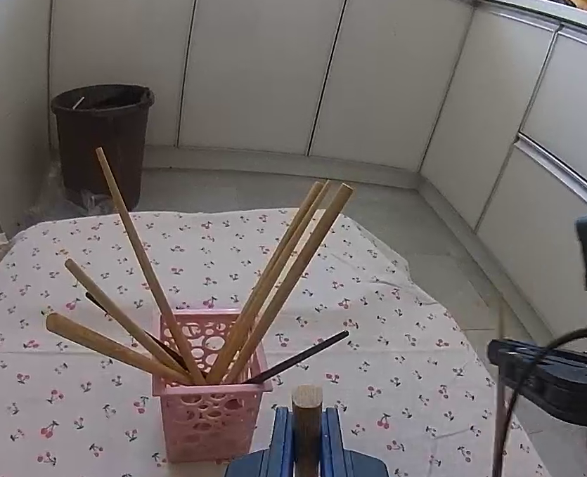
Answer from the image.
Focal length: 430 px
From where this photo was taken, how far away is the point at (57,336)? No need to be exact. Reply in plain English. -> Somewhere near 15in.
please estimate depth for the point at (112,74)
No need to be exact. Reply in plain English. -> Close to 43in.
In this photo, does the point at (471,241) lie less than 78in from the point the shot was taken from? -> Yes
